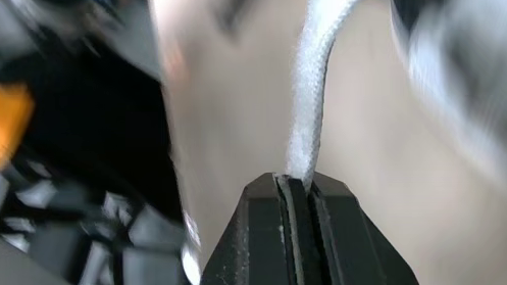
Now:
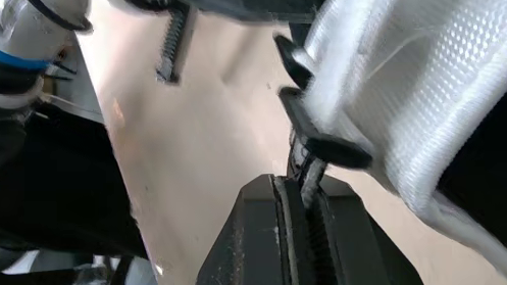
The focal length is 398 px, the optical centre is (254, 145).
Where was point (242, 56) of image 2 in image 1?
hidden
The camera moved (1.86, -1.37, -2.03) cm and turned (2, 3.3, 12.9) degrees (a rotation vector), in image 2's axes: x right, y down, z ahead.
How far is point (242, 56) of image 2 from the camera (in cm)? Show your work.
In image 1: hidden, so can't triangulate
Estimated depth ≈ 23.9 cm
